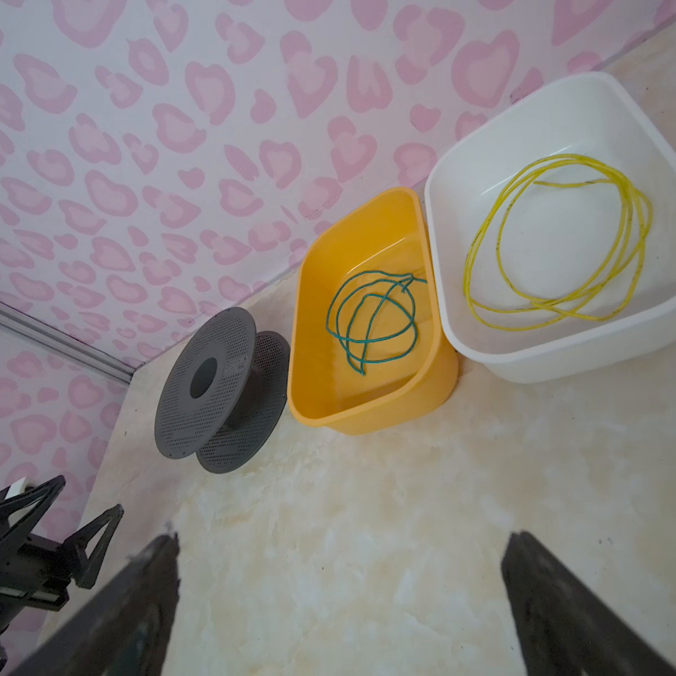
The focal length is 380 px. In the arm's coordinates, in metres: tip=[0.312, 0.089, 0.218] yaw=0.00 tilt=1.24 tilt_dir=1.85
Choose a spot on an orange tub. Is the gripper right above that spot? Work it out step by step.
Orange tub: pixel (412, 392)
Spot straight below the gripper: (560, 615)
Error right in the picture ≈ -0.044 m
Error up in the picture ≈ 0.130 m
Picture right, in the arm's axes = (cos(yaw), sin(yaw)) = (cos(0.00), sin(0.00)) = (1.000, 0.000)
Picture up, in the arm's axes = (-sin(yaw), cos(yaw)) = (0.000, 1.000)
Move = error right * picture right + error up * picture up = -0.044 * (1.000, 0.000) + 0.130 * (0.000, 1.000) = (-0.044, 0.130) m
Target = tip + move = (0.312, 0.089) + (-0.044, 0.130) = (0.268, 0.219) m
Distance to move = sqrt((-0.044)^2 + 0.130^2) = 0.137 m
Lined up (within 0.02 m)? 0.137 >= 0.02, so no
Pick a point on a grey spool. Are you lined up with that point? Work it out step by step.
Grey spool: pixel (224, 390)
Spot straight below the gripper: (560, 615)
Error right in the picture ≈ -0.278 m
Error up in the picture ≈ 0.218 m
Picture right, in the arm's axes = (cos(yaw), sin(yaw)) = (cos(0.00), sin(0.00)) = (1.000, 0.000)
Picture up, in the arm's axes = (-sin(yaw), cos(yaw)) = (0.000, 1.000)
Move = error right * picture right + error up * picture up = -0.278 * (1.000, 0.000) + 0.218 * (0.000, 1.000) = (-0.278, 0.218) m
Target = tip + move = (0.312, 0.089) + (-0.278, 0.218) = (0.034, 0.307) m
Distance to move = sqrt((-0.278)^2 + 0.218^2) = 0.353 m
Lined up (within 0.02 m)? 0.353 >= 0.02, so no
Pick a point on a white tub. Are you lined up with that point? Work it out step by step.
White tub: pixel (581, 116)
Spot straight below the gripper: (560, 615)
Error right in the picture ≈ 0.146 m
Error up in the picture ≈ 0.336 m
Picture right, in the arm's axes = (cos(yaw), sin(yaw)) = (cos(0.00), sin(0.00)) = (1.000, 0.000)
Picture up, in the arm's axes = (-sin(yaw), cos(yaw)) = (0.000, 1.000)
Move = error right * picture right + error up * picture up = 0.146 * (1.000, 0.000) + 0.336 * (0.000, 1.000) = (0.146, 0.336) m
Target = tip + move = (0.312, 0.089) + (0.146, 0.336) = (0.458, 0.425) m
Distance to move = sqrt(0.146^2 + 0.336^2) = 0.366 m
Lined up (within 0.02 m)? 0.366 >= 0.02, so no
